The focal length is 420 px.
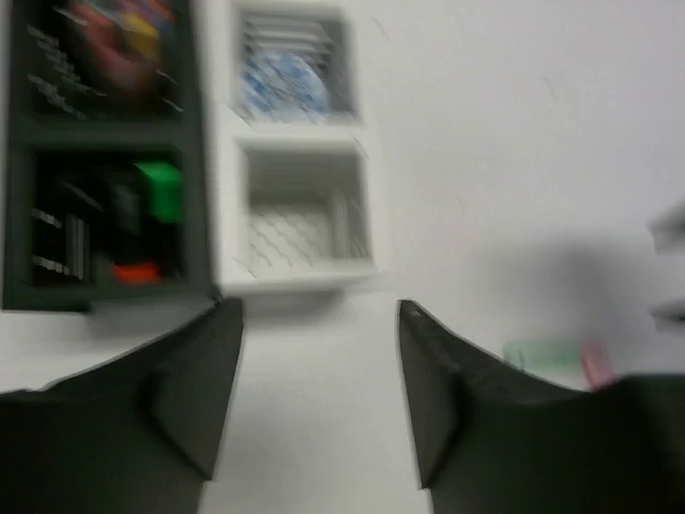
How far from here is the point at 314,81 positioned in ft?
0.98

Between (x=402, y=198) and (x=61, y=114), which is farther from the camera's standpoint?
(x=402, y=198)

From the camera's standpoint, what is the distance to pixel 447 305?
0.41 metres

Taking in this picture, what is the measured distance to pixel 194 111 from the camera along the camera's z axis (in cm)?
24.2

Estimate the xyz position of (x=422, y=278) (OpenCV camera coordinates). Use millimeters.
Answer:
(84, 17, 403)

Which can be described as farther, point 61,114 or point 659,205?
point 659,205

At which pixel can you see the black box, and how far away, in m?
[103,162], 0.239 m

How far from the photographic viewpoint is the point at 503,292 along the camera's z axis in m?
0.42

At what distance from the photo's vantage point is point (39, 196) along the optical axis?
0.23m

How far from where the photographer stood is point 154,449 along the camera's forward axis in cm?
7.8

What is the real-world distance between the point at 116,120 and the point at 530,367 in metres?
0.41

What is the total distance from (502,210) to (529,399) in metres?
0.41

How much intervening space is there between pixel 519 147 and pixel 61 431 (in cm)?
48.3

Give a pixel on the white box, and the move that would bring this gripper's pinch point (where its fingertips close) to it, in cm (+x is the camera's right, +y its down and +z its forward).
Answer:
(294, 162), offset (-2.2, -8.4, 13.8)

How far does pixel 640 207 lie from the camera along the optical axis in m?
0.48

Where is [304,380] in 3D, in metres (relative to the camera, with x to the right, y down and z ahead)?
(-0.026, 0.104, 0.364)

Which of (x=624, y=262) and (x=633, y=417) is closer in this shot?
(x=633, y=417)

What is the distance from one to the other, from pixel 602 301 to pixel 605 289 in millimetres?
14

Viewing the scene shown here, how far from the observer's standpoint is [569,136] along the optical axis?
468mm
